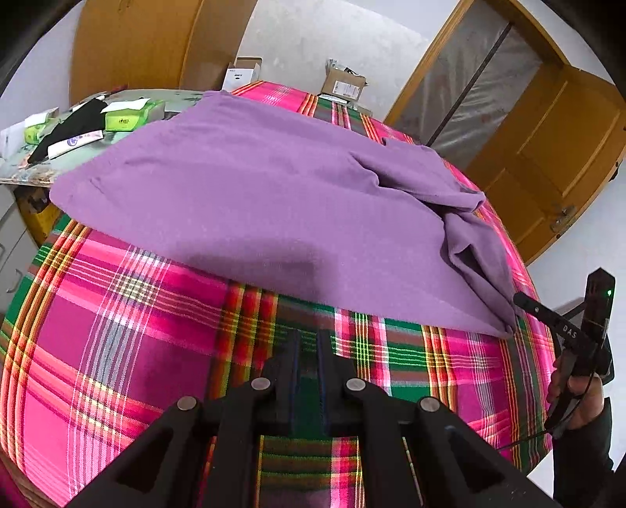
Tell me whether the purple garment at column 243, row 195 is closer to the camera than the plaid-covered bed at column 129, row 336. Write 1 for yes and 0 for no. 0
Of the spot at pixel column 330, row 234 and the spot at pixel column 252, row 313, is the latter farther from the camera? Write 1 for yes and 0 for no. 0
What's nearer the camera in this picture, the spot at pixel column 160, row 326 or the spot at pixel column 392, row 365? The spot at pixel column 160, row 326
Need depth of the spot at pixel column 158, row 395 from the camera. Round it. Around 9 cm
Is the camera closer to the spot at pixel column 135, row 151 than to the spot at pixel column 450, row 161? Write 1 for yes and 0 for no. 1
